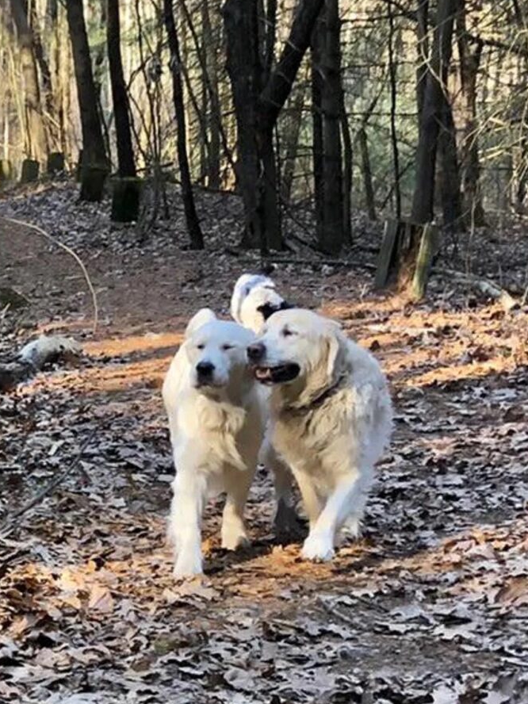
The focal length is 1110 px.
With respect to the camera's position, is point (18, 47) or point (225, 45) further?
point (18, 47)

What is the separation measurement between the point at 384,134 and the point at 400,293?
1756cm

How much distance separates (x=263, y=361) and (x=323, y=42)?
13.1 metres

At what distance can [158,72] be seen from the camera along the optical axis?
59.3 feet

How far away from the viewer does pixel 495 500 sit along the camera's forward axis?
6.77 meters

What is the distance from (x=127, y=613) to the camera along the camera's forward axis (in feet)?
16.0

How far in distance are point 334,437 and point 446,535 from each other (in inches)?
36.8

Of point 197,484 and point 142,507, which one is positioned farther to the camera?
point 142,507

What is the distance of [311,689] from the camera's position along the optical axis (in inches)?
163

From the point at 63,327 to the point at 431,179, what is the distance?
5.94 meters

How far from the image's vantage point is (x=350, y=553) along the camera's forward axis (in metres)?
5.78

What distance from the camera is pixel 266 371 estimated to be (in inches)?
219

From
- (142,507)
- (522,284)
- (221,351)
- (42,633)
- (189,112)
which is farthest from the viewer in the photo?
(189,112)

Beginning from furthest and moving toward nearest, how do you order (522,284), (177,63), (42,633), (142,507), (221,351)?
(177,63)
(522,284)
(142,507)
(221,351)
(42,633)

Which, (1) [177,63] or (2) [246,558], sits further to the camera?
(1) [177,63]

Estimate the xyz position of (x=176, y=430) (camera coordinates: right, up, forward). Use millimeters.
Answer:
(-475, -424, 6002)

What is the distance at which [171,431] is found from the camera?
6.33 m

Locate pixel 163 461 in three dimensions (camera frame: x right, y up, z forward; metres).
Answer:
(-0.72, -0.78, 7.90)

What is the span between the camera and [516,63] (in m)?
16.2

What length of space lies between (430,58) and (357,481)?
284 inches

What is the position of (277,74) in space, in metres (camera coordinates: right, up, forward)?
(0.19, 4.10, 16.46)

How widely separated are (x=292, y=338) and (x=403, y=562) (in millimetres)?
1287

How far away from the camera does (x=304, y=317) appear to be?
5.70 metres
